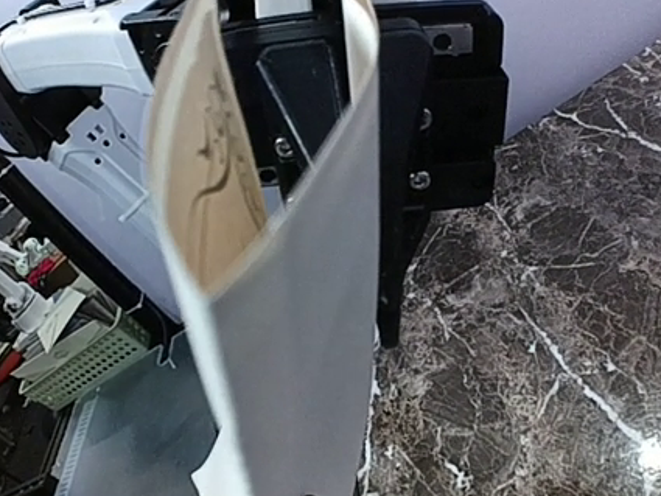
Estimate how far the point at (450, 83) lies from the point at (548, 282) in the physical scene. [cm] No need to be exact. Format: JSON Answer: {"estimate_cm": 33}
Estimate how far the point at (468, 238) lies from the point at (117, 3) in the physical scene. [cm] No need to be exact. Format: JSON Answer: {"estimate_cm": 41}
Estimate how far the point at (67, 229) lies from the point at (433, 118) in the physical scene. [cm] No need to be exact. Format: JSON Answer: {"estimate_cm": 67}
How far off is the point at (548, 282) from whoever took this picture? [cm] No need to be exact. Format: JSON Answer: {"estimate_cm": 44}
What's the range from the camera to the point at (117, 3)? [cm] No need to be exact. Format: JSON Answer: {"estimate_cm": 29}
